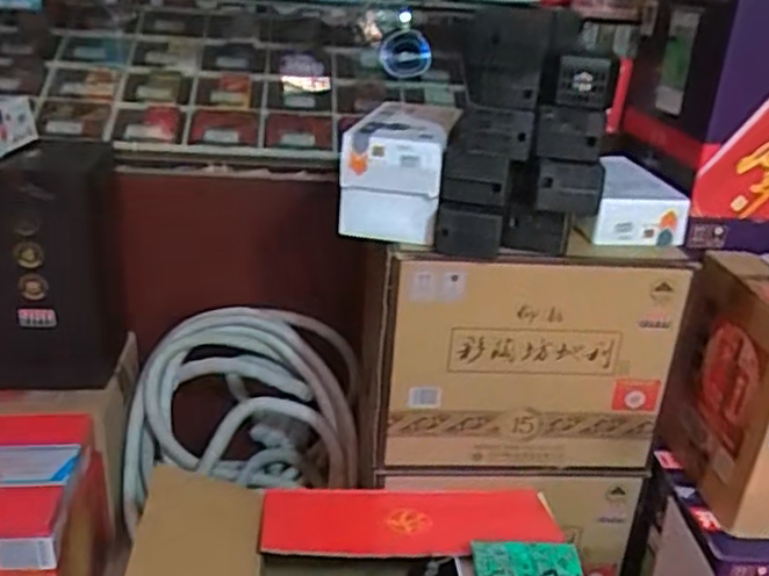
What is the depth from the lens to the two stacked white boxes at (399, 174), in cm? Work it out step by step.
Edges: (399, 102), (399, 243)
Physical size across the line of sight ~ 18.6 cm
Apparent size = 243 - 102 = 141 px
Focal length ~ 770 px
Depth = focal length * physical size / apparent size = 770 * 18.6 / 141 = 101.6 cm
